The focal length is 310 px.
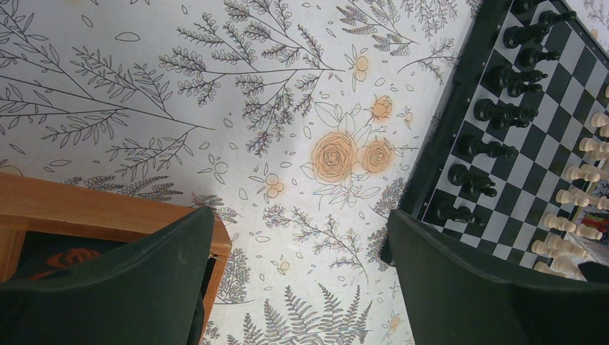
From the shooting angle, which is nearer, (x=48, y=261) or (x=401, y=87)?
(x=48, y=261)

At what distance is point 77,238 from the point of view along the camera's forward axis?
0.135 metres

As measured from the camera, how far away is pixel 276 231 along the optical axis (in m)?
0.229

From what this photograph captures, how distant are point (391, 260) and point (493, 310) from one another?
0.732 ft

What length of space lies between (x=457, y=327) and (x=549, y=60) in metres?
0.294

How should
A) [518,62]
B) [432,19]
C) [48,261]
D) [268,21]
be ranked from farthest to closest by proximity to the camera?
[518,62], [432,19], [268,21], [48,261]

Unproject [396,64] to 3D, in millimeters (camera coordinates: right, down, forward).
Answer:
(70, -87, 239)

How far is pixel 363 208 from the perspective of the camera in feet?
0.855

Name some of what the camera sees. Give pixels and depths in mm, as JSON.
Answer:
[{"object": "wooden tray", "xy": [85, 209], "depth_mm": 146}, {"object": "floral cloth", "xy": [215, 108], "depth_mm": 190}]

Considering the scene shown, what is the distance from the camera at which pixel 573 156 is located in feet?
1.170

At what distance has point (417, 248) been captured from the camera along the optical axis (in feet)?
0.363

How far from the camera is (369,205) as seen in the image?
0.861 feet

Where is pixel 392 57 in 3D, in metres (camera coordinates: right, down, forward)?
(0.066, -0.091, 0.235)

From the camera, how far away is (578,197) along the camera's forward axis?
363mm

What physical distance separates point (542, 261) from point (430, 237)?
392 millimetres

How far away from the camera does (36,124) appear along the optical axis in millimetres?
155

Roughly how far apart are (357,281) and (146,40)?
24.2cm

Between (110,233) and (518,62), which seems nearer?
(110,233)
